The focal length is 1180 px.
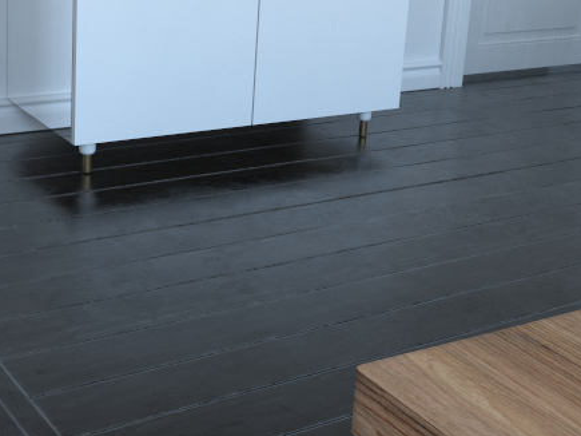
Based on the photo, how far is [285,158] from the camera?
386cm

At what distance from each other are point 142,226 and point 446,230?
851 millimetres

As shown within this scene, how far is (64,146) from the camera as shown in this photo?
3.83 metres

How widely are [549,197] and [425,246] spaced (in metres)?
0.66

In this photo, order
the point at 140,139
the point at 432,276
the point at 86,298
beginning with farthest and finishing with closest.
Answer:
the point at 140,139
the point at 432,276
the point at 86,298

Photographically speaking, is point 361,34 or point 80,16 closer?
point 80,16

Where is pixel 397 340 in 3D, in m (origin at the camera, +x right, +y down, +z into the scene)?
(0.24, 0.27, 2.67)

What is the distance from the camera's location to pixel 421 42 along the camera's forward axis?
15.7 feet

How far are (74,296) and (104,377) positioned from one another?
397 mm

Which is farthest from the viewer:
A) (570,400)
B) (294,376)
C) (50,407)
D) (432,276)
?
(432,276)

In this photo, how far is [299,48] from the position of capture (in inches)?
149

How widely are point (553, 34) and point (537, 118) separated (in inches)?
35.2

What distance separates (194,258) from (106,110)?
671 millimetres

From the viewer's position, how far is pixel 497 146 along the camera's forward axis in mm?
4146

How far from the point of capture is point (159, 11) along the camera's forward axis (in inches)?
136

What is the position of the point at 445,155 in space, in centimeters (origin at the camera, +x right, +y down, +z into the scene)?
(53, -21, 400)

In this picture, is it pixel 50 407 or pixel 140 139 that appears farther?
pixel 140 139

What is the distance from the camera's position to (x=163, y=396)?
7.82 ft

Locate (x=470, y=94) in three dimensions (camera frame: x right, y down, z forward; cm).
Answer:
(75, -51, 483)

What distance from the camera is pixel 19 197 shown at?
11.1 feet

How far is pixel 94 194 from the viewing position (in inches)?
135

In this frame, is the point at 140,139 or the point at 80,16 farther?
the point at 140,139

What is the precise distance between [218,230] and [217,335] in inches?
24.7
